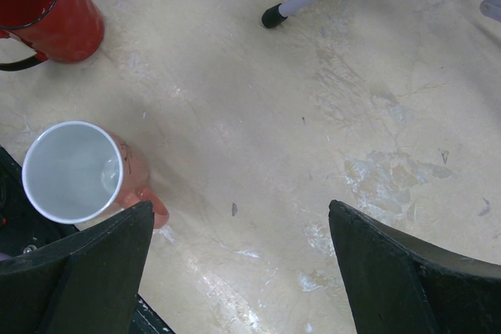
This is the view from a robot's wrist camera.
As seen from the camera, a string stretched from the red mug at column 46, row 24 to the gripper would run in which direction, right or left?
Right
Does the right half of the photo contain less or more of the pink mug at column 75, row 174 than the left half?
Less
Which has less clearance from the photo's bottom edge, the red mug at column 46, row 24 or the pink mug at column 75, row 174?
The pink mug
